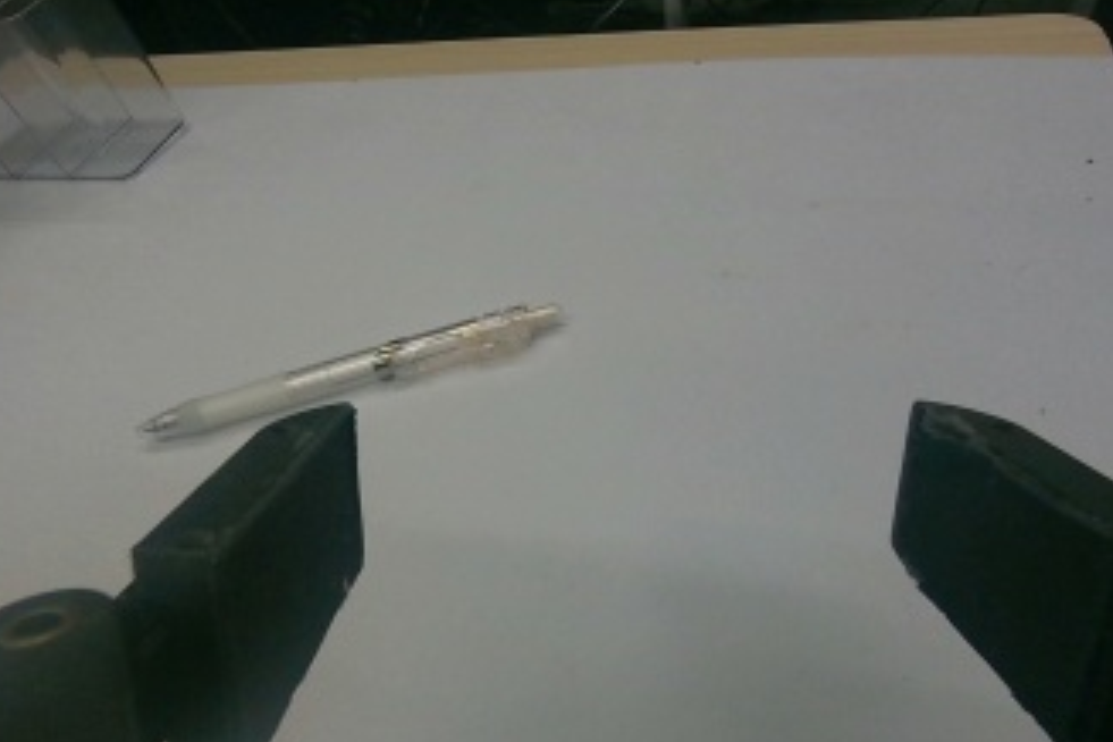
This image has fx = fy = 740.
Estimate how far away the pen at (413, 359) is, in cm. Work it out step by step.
Physical size ≈ 14.3 cm
Edges: (152, 434), (558, 318)
Apparent size = √((558 − 152)² + (434 − 318)²) = 422 px
Distance = focal length × physical size / apparent size = 740 × 14.3 / 422 = 25.1 cm
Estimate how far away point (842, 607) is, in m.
0.179
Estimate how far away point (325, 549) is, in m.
0.084
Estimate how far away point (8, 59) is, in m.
0.358
